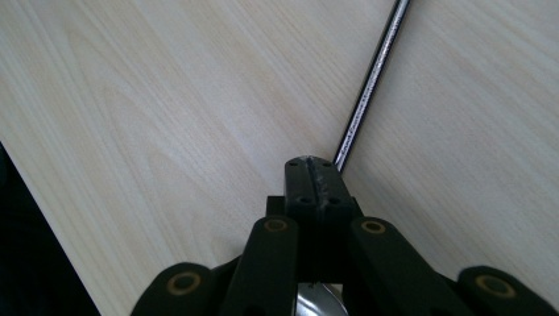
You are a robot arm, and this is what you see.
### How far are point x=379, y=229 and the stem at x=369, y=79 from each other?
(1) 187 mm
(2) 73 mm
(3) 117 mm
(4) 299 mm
(2) 73 mm

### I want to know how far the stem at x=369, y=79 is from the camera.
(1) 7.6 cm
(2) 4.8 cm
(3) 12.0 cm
(3) 12.0 cm

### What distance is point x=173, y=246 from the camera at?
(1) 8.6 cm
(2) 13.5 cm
(2) 13.5 cm

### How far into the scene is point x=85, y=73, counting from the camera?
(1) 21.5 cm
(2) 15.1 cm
(2) 15.1 cm

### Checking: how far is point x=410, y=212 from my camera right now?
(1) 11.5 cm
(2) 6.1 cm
(1) 11.5 cm

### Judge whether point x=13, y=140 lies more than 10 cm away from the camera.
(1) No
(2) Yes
(2) Yes

